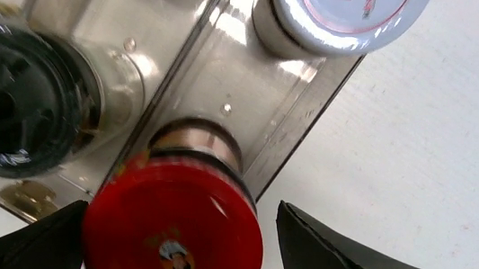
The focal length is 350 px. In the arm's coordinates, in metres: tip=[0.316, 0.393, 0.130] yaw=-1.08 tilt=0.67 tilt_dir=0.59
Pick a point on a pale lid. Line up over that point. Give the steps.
Pale lid: at (344, 1)
Spot straight below the gripper: (183, 210)
Offset right in the picture ~ 0.062 m
Offset up in the picture ~ 0.084 m
Picture right, in the arm's axes = (cos(yaw), sin(yaw)) = (cos(-1.08), sin(-1.08)) = (0.471, -0.882)
Picture up, in the arm's axes = (-sin(yaw), cos(yaw)) = (0.882, 0.471)
Move = offset right * picture right + offset up * picture up = 0.062 * (0.471, -0.882) + 0.084 * (0.882, 0.471) = (0.103, -0.015) m
Target = tip + move = (0.316, 0.393) + (0.103, -0.015) = (0.419, 0.378) m
Length of the move = sqrt(0.103**2 + (-0.015)**2) = 0.104 m
Lined up before the move (within 0.02 m)? 0.104 >= 0.02, so no
